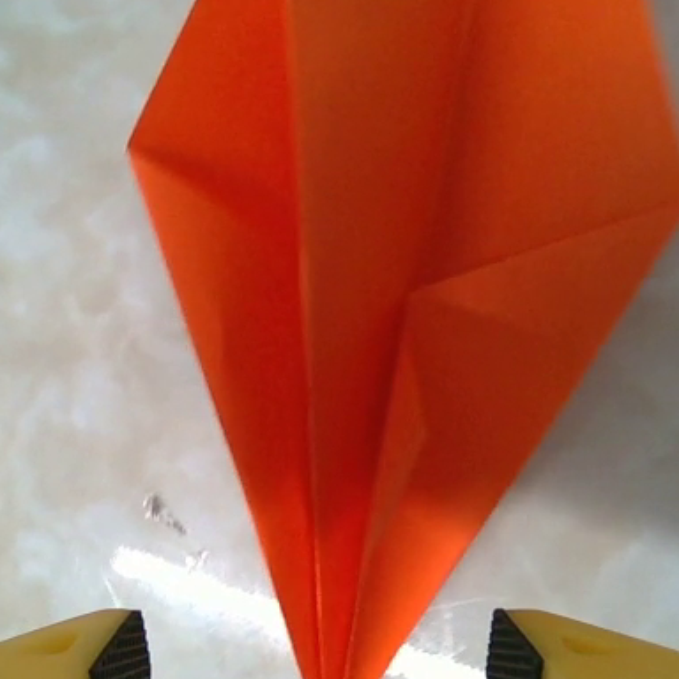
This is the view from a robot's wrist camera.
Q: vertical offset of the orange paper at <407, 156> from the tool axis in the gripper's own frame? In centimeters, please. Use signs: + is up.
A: 5.5
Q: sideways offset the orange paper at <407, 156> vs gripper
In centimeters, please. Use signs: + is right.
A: 1.5
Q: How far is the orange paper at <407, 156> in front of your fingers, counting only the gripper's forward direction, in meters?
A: 0.055
